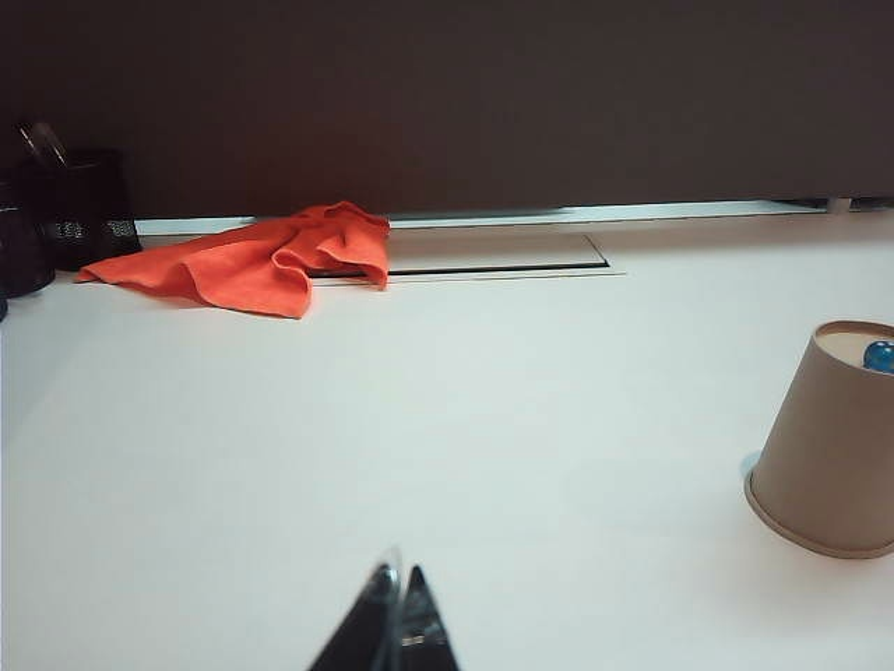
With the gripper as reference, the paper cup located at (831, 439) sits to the right.
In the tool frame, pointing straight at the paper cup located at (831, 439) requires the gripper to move down.
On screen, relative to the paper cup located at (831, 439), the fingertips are lower.
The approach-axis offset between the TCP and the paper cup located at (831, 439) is 16.6 cm.
